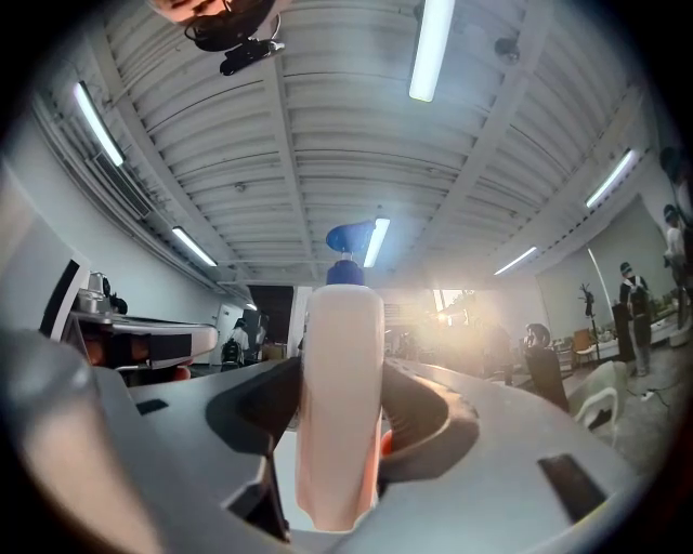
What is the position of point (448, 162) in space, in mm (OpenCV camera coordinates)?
(1128, -1258, 1360)

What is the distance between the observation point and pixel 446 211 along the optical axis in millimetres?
1821

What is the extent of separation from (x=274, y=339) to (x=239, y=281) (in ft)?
6.049

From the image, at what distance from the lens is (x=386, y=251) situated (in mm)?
2971

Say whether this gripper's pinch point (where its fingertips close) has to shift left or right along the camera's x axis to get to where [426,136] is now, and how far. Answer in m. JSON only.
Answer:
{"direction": "right", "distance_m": 0.787}

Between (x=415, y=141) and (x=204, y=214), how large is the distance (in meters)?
2.986

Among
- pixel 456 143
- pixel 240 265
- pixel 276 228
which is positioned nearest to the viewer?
pixel 456 143

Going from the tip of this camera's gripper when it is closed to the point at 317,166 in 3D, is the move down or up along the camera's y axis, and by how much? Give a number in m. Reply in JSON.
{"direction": "up", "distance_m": 1.259}

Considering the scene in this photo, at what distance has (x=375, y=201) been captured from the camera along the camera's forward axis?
6.407 feet

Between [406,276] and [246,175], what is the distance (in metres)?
3.690

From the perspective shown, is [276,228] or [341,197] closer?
[341,197]

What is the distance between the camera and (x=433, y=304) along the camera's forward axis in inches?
181.36

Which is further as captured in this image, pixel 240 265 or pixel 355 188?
pixel 240 265

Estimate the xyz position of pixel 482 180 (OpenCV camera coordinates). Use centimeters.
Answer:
(167.4, -120.3, 144.1)

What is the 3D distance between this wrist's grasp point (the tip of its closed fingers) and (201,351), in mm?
136

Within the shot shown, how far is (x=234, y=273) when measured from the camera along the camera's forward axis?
3689mm

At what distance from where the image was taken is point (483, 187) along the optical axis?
5.019 feet

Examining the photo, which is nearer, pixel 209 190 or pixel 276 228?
pixel 209 190

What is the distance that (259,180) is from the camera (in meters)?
1.623

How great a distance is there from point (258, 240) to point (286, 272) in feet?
4.067

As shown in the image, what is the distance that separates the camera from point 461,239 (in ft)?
8.162

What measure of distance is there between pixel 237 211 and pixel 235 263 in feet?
4.564

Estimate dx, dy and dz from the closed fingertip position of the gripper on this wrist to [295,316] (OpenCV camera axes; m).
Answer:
(-1.139, 0.819, 3.551)

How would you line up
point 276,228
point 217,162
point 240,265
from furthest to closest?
point 240,265 → point 276,228 → point 217,162

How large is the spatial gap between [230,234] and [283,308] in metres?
2.537

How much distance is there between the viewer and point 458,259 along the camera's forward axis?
10.048 ft

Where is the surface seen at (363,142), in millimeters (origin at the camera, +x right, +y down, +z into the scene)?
(182, -1312, 1285)
